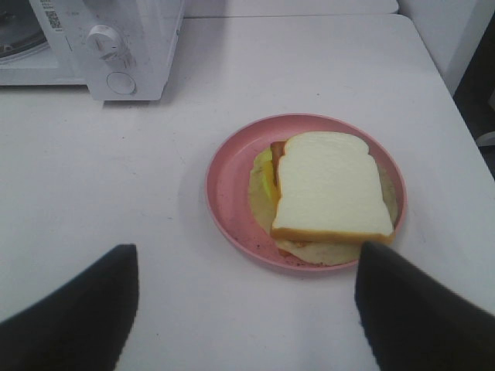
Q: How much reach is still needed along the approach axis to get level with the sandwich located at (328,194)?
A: About 23.9 centimetres, forward only.
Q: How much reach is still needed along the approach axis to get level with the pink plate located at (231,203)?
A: About 28.7 centimetres, forward only.
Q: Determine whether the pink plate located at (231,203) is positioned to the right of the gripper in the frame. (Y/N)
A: N
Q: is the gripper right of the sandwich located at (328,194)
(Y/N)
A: N
